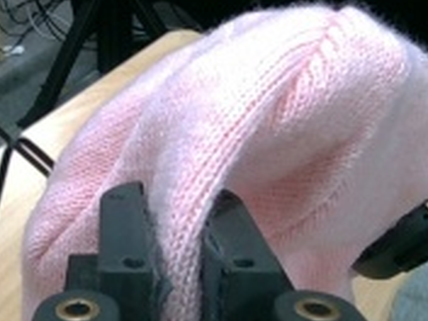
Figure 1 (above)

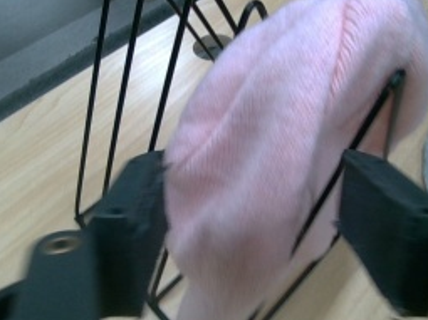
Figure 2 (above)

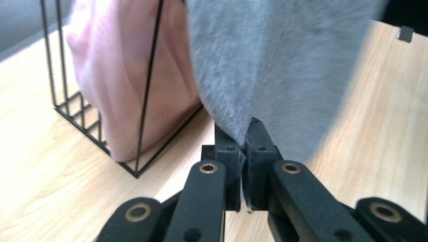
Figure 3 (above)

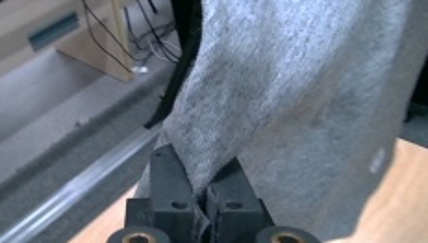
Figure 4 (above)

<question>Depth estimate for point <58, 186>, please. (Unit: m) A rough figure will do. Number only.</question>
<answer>1.3</answer>
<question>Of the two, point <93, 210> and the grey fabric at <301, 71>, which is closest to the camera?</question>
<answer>grey fabric at <301, 71></answer>
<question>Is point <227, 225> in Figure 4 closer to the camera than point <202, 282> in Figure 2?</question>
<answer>yes</answer>
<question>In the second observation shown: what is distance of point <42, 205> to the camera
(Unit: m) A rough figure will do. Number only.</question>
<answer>0.3</answer>
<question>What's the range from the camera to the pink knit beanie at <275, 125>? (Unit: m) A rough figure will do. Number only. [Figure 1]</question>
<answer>0.1</answer>
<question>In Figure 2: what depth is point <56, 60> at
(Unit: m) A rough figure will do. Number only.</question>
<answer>1.3</answer>
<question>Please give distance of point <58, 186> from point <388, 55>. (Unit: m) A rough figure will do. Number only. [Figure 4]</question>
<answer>1.3</answer>
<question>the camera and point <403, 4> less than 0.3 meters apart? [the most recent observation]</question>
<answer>yes</answer>
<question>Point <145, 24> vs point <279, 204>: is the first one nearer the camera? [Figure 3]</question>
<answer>no</answer>
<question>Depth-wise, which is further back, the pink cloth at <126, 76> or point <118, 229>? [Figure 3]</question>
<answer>pink cloth at <126, 76></answer>
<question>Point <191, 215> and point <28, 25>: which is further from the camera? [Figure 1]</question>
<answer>point <28, 25></answer>
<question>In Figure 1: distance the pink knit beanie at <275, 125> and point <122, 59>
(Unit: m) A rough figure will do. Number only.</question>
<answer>1.5</answer>
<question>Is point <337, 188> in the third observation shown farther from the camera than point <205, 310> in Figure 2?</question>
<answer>yes</answer>
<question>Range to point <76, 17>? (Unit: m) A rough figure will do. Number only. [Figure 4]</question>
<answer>1.5</answer>
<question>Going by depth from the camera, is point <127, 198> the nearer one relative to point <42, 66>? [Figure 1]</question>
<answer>yes</answer>
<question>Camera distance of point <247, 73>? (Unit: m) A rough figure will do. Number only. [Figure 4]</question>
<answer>0.1</answer>
